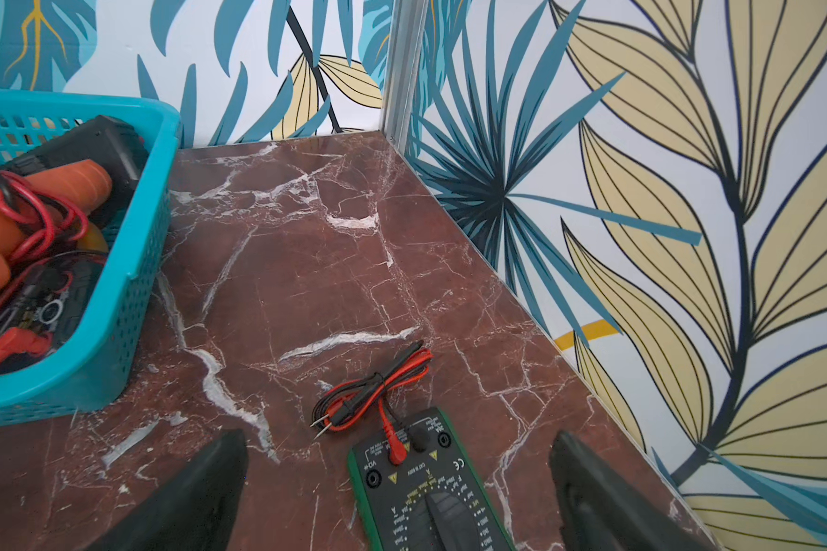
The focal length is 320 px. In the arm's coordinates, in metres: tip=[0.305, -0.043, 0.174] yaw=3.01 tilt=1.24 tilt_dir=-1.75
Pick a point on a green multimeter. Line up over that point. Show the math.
Green multimeter: pixel (424, 505)
Going straight down, the gripper lands at: (360, 524)
Offset right in the image ≈ 0.039 m
Offset up in the image ≈ 0.009 m
Image right, in the arm's axes = (cos(yaw), sin(yaw)) = (cos(3.01), sin(3.01)) = (-0.991, 0.131)
Image up, in the arm's axes = (-sin(yaw), cos(yaw)) = (-0.131, -0.991)
Move = offset right * image right + offset up * image up = 0.039 * (-0.991, 0.131) + 0.009 * (-0.131, -0.991) = (-0.040, -0.004) m
New position = tip + move = (0.305, -0.043) + (-0.040, -0.004) = (0.265, -0.047) m
Distance to move = sqrt((-0.040)^2 + (-0.004)^2) = 0.040 m
Lined up before moving (within 0.02 m)? 0.040 >= 0.02, so no
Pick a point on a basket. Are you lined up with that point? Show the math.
Basket: pixel (90, 382)
Going straight down, the gripper lands at: (360, 524)
Offset right in the image ≈ -0.170 m
Offset up in the image ≈ 0.053 m
Image right, in the arm's axes = (cos(yaw), sin(yaw)) = (cos(3.01), sin(3.01)) = (-0.991, 0.131)
Image up, in the arm's axes = (-sin(yaw), cos(yaw)) = (-0.131, -0.991)
Move = offset right * image right + offset up * image up = -0.170 * (-0.991, 0.131) + 0.053 * (-0.131, -0.991) = (0.162, -0.075) m
New position = tip + move = (0.305, -0.043) + (0.162, -0.075) = (0.467, -0.118) m
Distance to move = sqrt(0.162^2 + (-0.075)^2) = 0.179 m
Lined up (within 0.02 m)? 0.179 >= 0.02, so no
